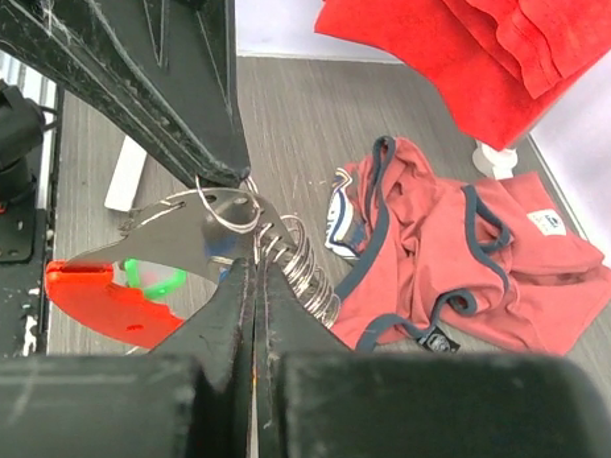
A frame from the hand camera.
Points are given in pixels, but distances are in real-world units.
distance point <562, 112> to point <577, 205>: 14.2 cm
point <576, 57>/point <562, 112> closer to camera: Point <576, 57>
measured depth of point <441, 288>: 59.7 cm
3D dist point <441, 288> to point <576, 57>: 26.7 cm
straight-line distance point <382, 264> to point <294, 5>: 44.6 cm
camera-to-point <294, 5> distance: 79.4 cm
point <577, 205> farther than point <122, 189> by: 21.0 cm
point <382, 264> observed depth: 60.0 cm
